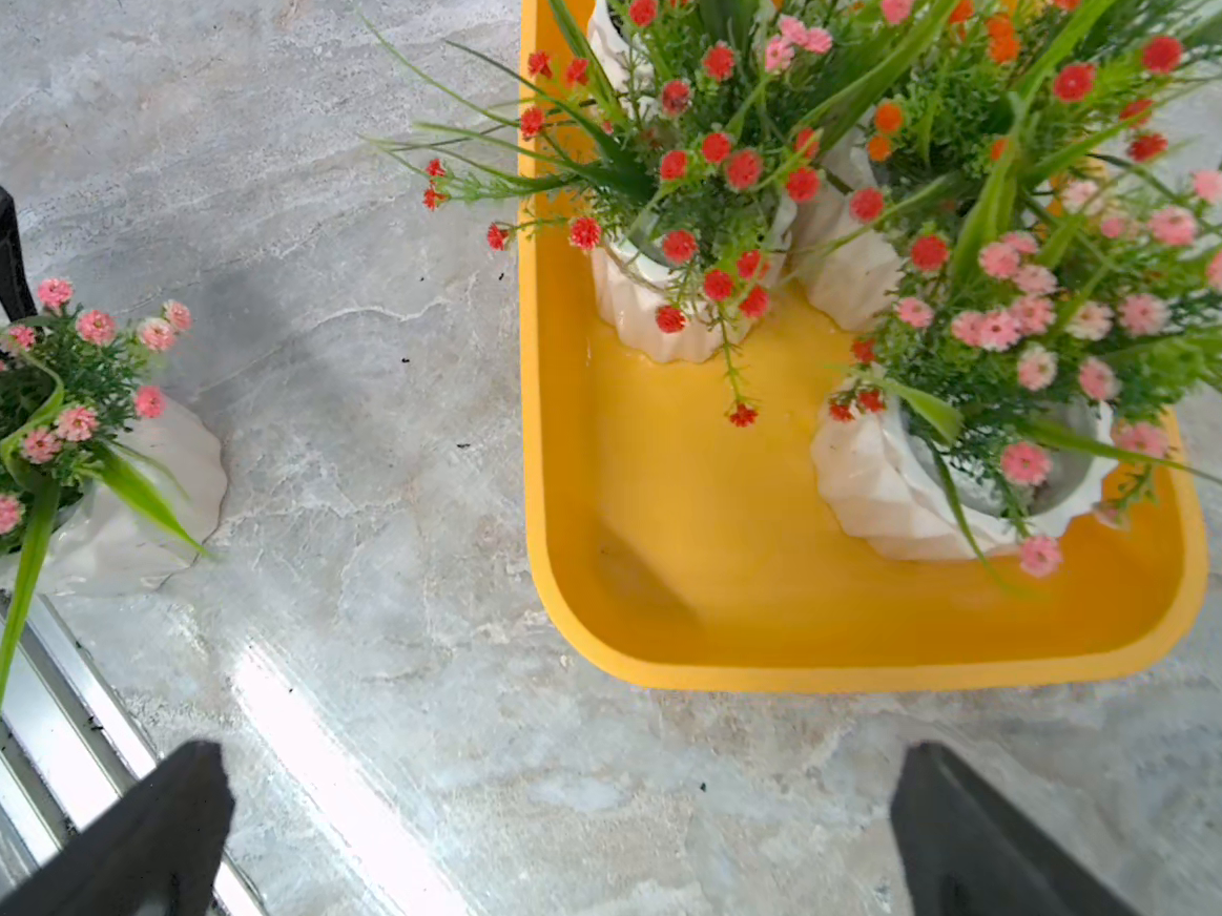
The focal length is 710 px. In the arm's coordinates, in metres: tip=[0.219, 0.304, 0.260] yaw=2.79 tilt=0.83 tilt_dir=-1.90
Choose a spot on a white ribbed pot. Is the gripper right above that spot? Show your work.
White ribbed pot: pixel (876, 475)
Going straight down, the gripper lands at: (588, 701)
Error right in the picture ≈ 0.120 m
Error up in the picture ≈ 0.083 m
Picture right, in the arm's axes = (cos(yaw), sin(yaw)) = (cos(2.79), sin(2.79)) = (-0.939, 0.344)
Picture up, in the arm's axes = (-sin(yaw), cos(yaw)) = (-0.344, -0.939)
Move = error right * picture right + error up * picture up = 0.120 * (-0.939, 0.344) + 0.083 * (-0.344, -0.939) = (-0.141, -0.037) m
Goal = tip + move = (0.219, 0.304) + (-0.141, -0.037) = (0.078, 0.267) m
Distance to move = sqrt((-0.141)^2 + (-0.037)^2) = 0.146 m
Lined up (within 0.02 m)? 0.146 >= 0.02, so no
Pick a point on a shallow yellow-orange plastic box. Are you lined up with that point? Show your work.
Shallow yellow-orange plastic box: pixel (701, 576)
Going straight down, the gripper lands at: (588, 701)
Error right in the picture ≈ 0.055 m
Error up in the picture ≈ 0.053 m
Picture right, in the arm's axes = (cos(yaw), sin(yaw)) = (cos(2.79), sin(2.79)) = (-0.939, 0.344)
Picture up, in the arm's axes = (-sin(yaw), cos(yaw)) = (-0.344, -0.939)
Move = error right * picture right + error up * picture up = 0.055 * (-0.939, 0.344) + 0.053 * (-0.344, -0.939) = (-0.070, -0.031) m
Goal = tip + move = (0.219, 0.304) + (-0.070, -0.031) = (0.149, 0.273) m
Distance to move = sqrt((-0.070)^2 + (-0.031)^2) = 0.077 m
Lined up (within 0.02 m)? 0.077 >= 0.02, so no
